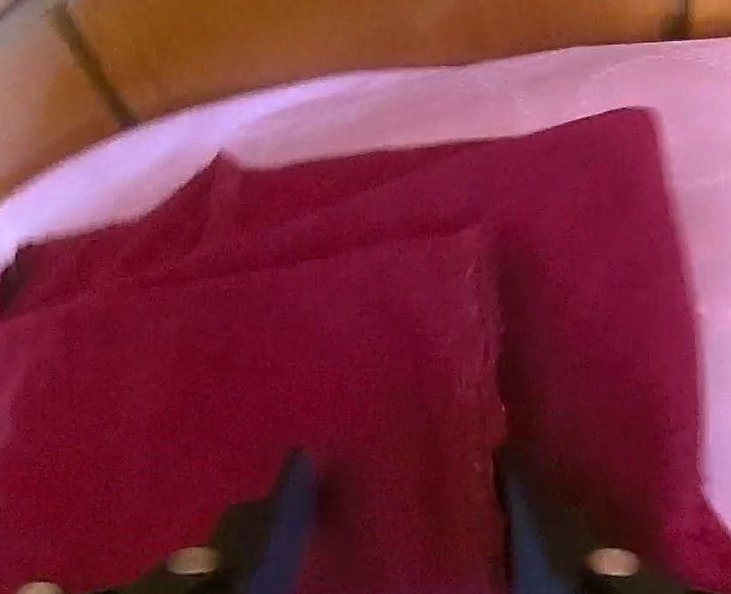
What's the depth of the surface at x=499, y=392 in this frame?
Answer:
Approximately 11.6 centimetres.
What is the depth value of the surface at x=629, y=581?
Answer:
It's about 6.4 centimetres away.
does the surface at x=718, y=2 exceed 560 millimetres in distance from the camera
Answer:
no
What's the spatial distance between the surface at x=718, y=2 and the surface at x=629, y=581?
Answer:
approx 35.6 centimetres
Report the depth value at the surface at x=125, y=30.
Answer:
28.2 centimetres, roughly.
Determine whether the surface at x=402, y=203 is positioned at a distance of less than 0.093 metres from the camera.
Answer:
no
